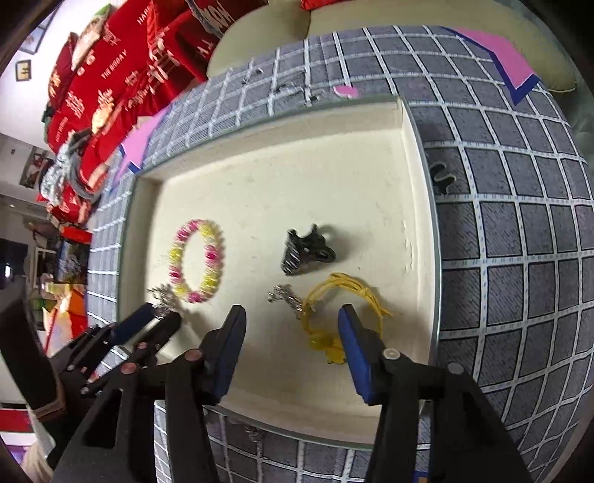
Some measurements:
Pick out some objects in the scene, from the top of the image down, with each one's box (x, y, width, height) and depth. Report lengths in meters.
white tray: [119, 100, 321, 344], 0.145 m
pink yellow beaded bracelet: [169, 219, 53, 84], 0.187 m
black hair clip: [281, 224, 55, 52], 0.132 m
yellow bracelet: [299, 273, 93, 91], 0.132 m

